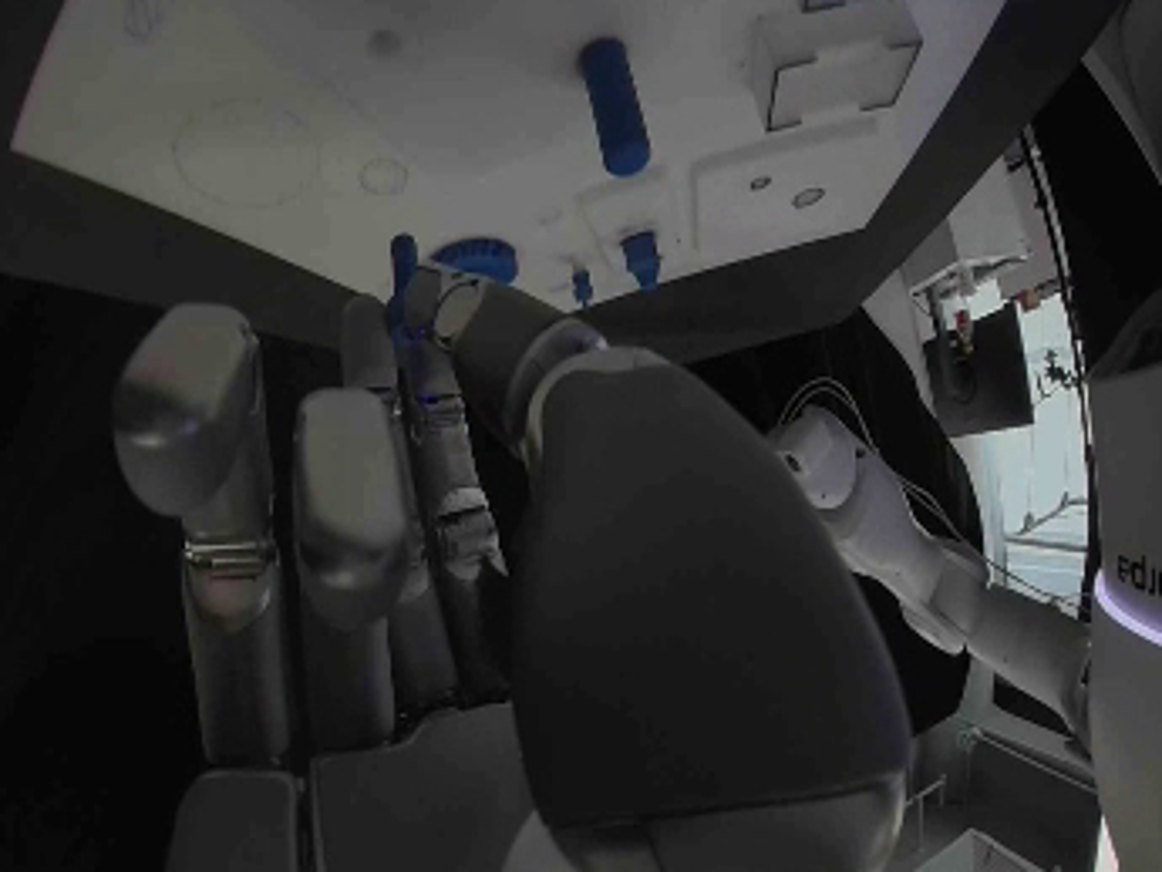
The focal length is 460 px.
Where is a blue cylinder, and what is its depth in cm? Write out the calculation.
Pixel: (604, 65)
Endpoints: (599, 43), (632, 174)
Span in the image = √((632 - 599)² + (174 - 43)²) = 135 px
Actual span ≈ 4.1 cm
Depth = focal length · actual span / span in the image = 460 · 4.1 / 135 = 14.0 cm
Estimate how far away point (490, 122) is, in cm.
16.5
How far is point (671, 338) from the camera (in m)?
0.584
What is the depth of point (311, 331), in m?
0.324
